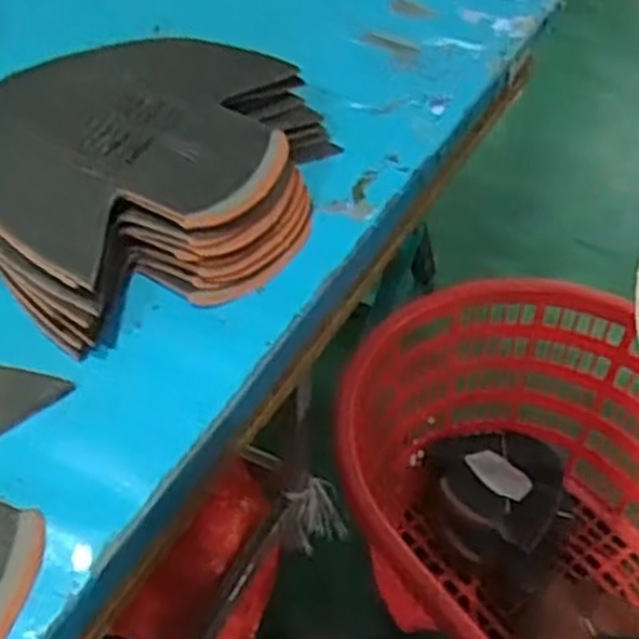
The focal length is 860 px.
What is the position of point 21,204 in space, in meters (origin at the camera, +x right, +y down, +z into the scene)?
(-0.142, -0.054, 0.409)

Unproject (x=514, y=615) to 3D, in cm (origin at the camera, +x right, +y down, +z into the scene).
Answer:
(24.7, 37.6, 109.7)

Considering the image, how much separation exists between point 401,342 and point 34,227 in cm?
73.3

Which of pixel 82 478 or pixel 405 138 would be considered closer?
pixel 82 478

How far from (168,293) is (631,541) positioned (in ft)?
3.196

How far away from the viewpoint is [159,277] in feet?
1.379

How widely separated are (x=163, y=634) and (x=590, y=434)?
639 mm

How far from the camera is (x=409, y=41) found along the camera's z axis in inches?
23.50

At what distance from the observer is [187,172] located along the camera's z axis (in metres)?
0.431

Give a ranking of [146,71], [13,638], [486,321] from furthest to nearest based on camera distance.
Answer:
[486,321] → [146,71] → [13,638]

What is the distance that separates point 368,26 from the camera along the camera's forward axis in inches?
24.24

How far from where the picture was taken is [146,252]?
1.381ft

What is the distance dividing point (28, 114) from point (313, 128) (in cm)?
15.8

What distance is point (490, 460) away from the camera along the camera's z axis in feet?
3.916

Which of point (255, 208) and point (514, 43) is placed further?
point (514, 43)

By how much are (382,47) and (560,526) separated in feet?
2.532

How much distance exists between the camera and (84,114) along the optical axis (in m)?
0.456

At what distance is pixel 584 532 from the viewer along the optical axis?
1.186 metres

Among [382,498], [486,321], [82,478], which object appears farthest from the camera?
[382,498]

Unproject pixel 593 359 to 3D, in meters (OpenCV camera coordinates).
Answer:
(0.364, 0.053, 1.151)

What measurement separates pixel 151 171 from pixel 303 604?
0.928m

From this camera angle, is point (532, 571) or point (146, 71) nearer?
point (146, 71)

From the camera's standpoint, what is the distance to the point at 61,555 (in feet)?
1.050
